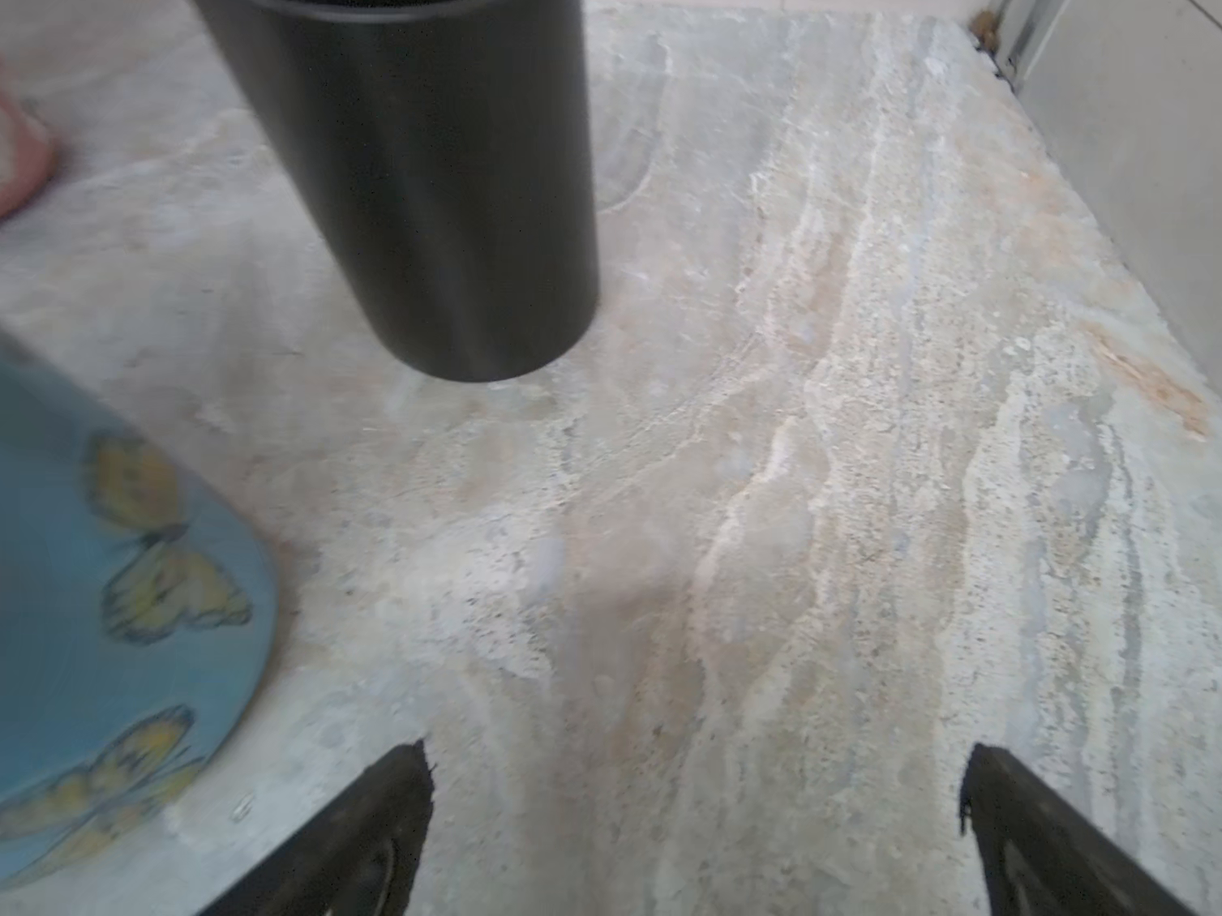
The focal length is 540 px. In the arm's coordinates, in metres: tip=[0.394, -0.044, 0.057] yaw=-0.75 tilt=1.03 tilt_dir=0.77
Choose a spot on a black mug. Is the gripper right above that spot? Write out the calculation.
Black mug: at (404, 56)
Spot straight below the gripper: (670, 796)
Error right in the image ≈ -0.056 m
Error up in the image ≈ 0.106 m
Image right, in the arm's axes = (cos(yaw), sin(yaw)) = (cos(-0.75), sin(-0.75)) = (0.732, -0.682)
Image up, in the arm's axes = (-sin(yaw), cos(yaw)) = (0.682, 0.732)
Move = error right * image right + error up * image up = -0.056 * (0.732, -0.682) + 0.106 * (0.682, 0.732) = (0.031, 0.116) m
New position = tip + move = (0.394, -0.044) + (0.031, 0.116) = (0.425, 0.072) m
Distance to move = sqrt(0.031^2 + 0.116^2) = 0.120 m
Lined up (within 0.02 m)? 0.120 >= 0.02, so no
